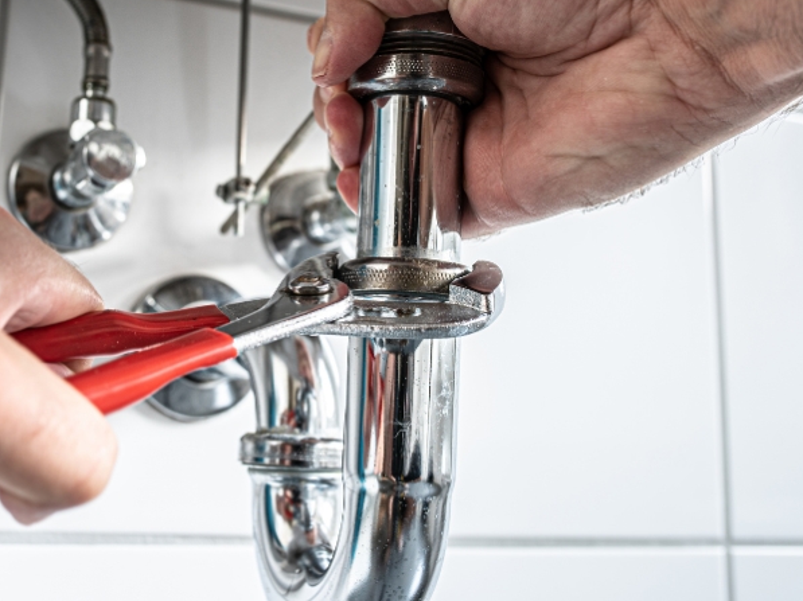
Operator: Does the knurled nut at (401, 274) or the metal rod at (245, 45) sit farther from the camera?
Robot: the metal rod
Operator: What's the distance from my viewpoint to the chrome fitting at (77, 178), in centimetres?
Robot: about 64.5cm
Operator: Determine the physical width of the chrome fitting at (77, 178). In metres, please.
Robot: about 0.054m
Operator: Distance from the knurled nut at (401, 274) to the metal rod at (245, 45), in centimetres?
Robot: about 21.7cm
